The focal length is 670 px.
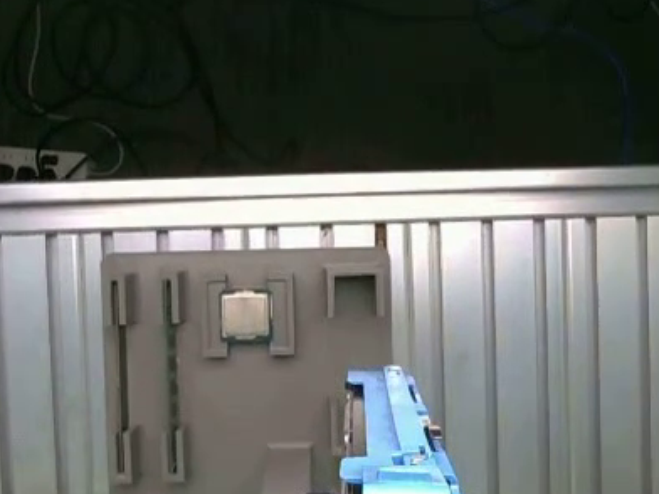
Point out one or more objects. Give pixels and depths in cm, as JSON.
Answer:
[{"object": "disk", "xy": [395, 442], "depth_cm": 16.7}, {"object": "grey parts tray", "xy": [175, 424], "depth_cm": 47.3}, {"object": "ribbed desk", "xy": [632, 358], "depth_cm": 49.4}]

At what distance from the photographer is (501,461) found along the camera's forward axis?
49.3 centimetres

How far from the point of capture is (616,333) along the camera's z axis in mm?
495

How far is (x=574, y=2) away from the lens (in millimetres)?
1332

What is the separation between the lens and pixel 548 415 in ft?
1.62

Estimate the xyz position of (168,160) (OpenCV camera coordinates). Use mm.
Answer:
(-312, -168, 1321)

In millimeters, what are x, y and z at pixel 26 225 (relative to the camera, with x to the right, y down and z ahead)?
(-219, -15, 490)

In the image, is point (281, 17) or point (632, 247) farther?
point (281, 17)

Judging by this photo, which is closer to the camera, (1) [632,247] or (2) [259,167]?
(1) [632,247]

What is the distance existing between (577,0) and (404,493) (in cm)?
140.9

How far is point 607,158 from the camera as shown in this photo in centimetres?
134.1

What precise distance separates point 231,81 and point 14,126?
0.43 metres

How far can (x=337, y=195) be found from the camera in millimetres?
495

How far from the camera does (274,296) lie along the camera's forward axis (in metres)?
0.47

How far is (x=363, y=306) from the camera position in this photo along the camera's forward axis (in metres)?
0.48

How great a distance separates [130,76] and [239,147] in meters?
0.25

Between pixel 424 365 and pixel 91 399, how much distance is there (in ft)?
0.81

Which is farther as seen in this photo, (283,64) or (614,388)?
(283,64)
